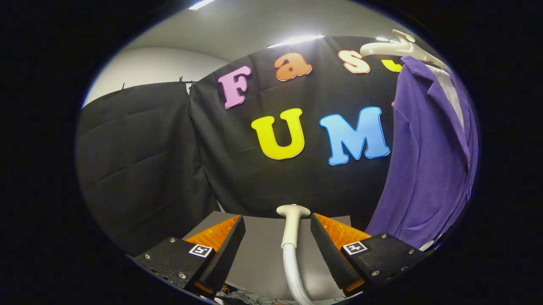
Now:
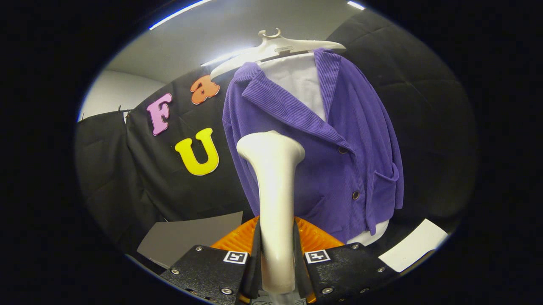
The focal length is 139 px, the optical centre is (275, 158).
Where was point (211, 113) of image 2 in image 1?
[301, 93]
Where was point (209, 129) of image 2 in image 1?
[298, 110]
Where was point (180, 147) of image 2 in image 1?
[257, 125]
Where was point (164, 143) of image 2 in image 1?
[238, 118]
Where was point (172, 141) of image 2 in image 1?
[248, 117]
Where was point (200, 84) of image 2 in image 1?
[286, 61]
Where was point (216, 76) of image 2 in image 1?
[368, 55]
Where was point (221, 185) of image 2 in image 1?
[298, 173]
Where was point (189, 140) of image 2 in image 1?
[271, 118]
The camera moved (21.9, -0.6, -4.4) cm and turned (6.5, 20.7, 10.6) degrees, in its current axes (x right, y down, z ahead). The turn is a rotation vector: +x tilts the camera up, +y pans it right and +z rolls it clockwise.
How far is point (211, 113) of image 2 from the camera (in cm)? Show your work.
In image 1: (301, 93)
Lens distortion: too large to triangulate
Depth by eye ≈ 76.0 cm
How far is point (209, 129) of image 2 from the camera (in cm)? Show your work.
In image 1: (298, 110)
Lens distortion: too large to triangulate
Depth by eye ≈ 77.0 cm
